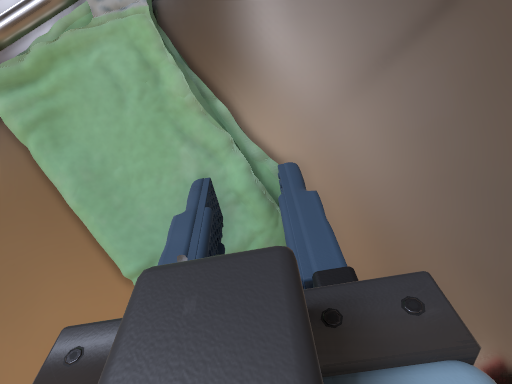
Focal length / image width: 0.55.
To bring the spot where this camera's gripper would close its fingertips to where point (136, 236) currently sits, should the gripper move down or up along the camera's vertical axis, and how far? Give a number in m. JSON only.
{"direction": "down", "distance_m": 0.028}

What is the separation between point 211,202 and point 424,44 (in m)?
0.178

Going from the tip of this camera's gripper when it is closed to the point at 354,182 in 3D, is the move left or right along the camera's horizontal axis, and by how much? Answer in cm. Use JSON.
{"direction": "right", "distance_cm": 7.2}

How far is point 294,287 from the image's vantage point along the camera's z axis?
0.048 meters

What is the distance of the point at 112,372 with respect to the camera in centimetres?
4.1

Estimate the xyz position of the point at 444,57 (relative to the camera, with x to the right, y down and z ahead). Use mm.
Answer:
(127, -90, 195)

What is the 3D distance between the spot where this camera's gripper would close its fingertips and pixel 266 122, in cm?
6.3

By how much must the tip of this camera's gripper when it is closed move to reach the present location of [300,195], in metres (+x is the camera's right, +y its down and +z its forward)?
(0.022, 0.001, -0.037)

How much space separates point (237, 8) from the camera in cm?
19.3

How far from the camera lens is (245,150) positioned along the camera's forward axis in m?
0.193

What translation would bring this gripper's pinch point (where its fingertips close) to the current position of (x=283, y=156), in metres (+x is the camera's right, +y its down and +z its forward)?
(0.023, -0.025, 0.041)

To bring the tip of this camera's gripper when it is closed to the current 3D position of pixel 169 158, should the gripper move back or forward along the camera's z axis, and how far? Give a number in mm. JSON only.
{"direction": "forward", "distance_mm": 31}

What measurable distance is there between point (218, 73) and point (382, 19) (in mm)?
115

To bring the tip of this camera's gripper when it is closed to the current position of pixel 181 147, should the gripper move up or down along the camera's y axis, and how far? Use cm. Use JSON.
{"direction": "up", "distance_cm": 2.9}

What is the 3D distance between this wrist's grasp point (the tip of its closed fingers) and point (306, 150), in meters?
0.063

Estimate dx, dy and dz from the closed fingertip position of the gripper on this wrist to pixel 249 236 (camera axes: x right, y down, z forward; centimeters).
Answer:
(0.0, 2.9, 3.4)

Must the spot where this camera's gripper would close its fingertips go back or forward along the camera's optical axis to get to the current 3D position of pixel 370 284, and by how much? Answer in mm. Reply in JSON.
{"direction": "back", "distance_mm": 89}

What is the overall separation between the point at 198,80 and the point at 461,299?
0.236 m

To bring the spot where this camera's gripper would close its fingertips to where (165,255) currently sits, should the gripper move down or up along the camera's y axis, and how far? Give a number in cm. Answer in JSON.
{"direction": "down", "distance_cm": 2.3}

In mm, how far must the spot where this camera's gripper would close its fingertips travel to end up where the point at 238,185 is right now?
28
